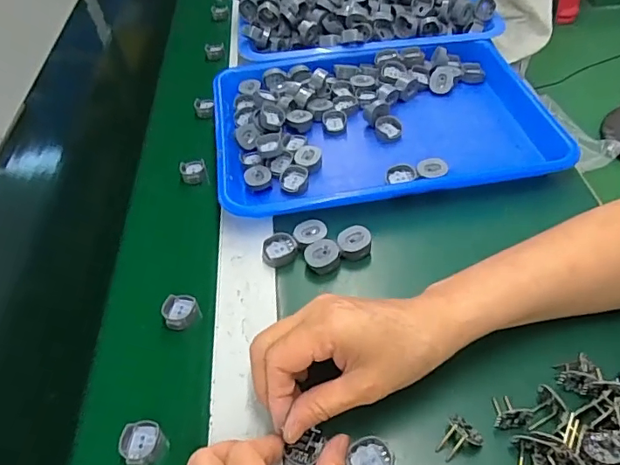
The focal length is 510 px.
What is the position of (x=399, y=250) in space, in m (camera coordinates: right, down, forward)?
(0.083, 0.017, 0.472)

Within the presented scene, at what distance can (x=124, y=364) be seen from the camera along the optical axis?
433 millimetres

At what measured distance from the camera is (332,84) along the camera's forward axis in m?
0.580

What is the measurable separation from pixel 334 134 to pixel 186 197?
0.167 metres

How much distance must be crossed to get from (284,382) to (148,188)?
274mm

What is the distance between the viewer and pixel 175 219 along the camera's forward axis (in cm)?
49.9

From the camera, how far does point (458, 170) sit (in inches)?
18.52

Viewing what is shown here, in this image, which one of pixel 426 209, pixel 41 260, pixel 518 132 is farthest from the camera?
pixel 41 260

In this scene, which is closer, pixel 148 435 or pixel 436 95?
pixel 148 435

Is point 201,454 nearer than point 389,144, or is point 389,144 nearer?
point 201,454

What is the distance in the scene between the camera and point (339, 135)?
0.532 m

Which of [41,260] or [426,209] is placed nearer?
[426,209]

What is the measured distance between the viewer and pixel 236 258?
0.440m

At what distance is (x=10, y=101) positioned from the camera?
1.350 meters

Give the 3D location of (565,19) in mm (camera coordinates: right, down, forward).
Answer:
(1041, -867, 2064)

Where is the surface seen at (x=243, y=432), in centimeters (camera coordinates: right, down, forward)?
(-4.5, 13.3, 33.7)

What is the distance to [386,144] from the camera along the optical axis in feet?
1.684

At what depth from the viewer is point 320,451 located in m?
0.310

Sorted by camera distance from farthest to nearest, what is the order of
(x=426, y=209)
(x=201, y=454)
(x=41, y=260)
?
1. (x=41, y=260)
2. (x=426, y=209)
3. (x=201, y=454)

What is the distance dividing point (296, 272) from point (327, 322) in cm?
14.0

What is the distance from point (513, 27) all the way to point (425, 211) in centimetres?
60.4

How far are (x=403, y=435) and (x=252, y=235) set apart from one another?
205 mm

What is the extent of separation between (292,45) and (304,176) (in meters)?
0.243
